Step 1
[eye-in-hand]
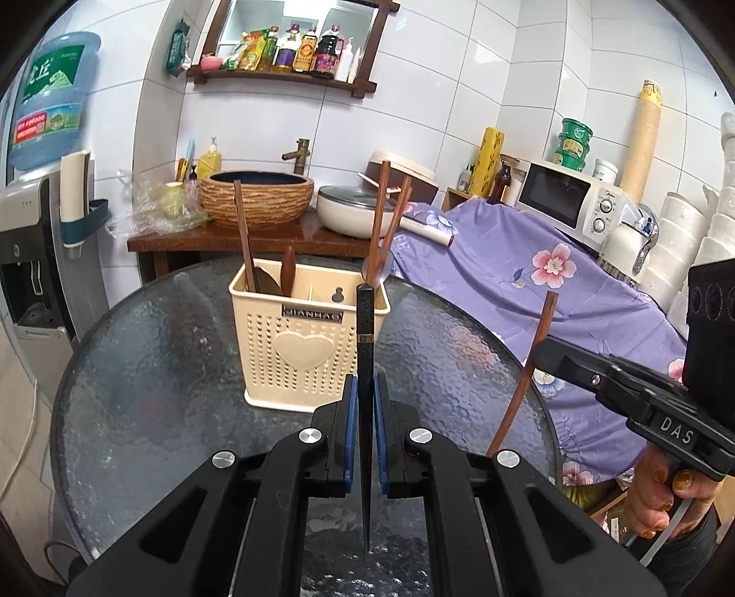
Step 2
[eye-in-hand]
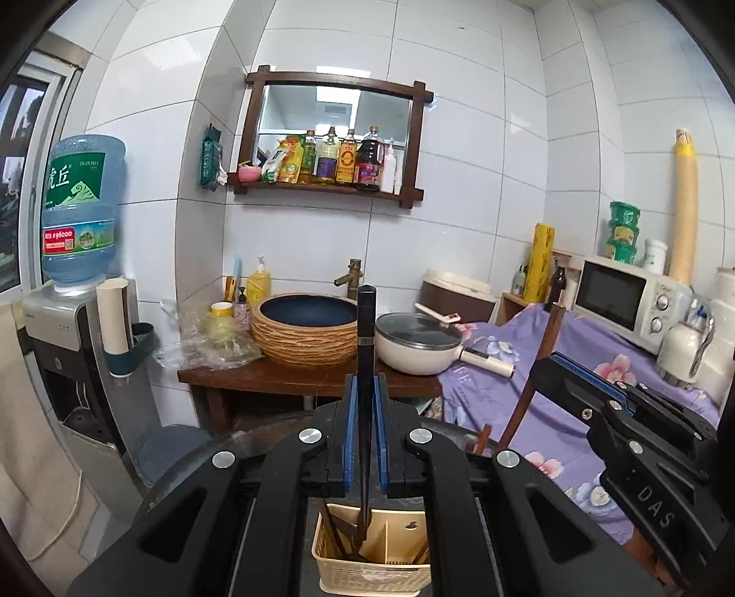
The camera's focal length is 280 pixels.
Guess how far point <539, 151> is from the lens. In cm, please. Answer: 108.2 cm from the camera.
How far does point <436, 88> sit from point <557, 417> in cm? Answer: Close to 135.3 cm.
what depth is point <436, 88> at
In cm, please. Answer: Roughly 94.1 cm from the viewpoint.
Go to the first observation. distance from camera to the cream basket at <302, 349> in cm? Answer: Estimated at 25.8 cm.
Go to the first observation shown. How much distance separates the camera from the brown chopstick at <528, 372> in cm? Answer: 14.4 cm, roughly.
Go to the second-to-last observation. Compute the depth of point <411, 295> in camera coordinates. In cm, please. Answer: I'd say 62.9 cm.
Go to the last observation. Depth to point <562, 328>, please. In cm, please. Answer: About 87.1 cm.
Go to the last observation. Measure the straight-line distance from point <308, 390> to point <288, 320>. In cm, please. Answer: approx 31.7 cm
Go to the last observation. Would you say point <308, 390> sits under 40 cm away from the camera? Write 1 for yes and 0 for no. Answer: 0
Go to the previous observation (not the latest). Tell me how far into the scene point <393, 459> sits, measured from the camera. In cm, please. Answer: I'd say 7.1 cm.
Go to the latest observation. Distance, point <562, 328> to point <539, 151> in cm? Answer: The distance is about 91.9 cm.
